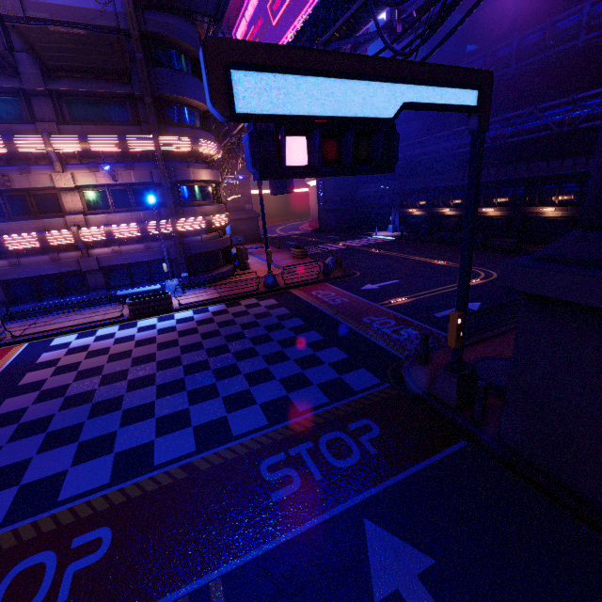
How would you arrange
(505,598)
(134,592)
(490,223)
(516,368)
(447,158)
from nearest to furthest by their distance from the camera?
(505,598) → (134,592) → (516,368) → (490,223) → (447,158)

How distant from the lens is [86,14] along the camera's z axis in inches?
608

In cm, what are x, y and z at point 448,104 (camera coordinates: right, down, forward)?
(265, -354, 543)

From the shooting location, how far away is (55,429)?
831cm

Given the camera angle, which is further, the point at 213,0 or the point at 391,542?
the point at 213,0

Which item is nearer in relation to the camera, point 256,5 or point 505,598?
point 505,598

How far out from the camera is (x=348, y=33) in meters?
11.1

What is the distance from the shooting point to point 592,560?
178 inches

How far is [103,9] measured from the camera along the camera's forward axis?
51.4ft

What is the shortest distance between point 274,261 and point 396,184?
73.1ft

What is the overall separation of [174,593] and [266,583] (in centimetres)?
139

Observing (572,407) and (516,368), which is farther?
(516,368)

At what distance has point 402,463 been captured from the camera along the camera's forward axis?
6.39 metres

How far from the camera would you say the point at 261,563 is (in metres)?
4.82

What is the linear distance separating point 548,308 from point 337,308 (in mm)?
10811

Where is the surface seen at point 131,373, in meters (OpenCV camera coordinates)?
(-6.13, 2.63, 10.87)

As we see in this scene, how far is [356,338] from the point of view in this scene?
12148 millimetres

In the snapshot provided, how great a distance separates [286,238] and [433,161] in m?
22.0

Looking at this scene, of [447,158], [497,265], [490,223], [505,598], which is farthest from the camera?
[447,158]

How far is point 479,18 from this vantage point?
3781 cm

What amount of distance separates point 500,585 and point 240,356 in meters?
9.07

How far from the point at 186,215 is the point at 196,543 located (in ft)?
60.7

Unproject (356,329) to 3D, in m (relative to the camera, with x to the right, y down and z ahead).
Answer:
(2.40, 1.23, 12.91)
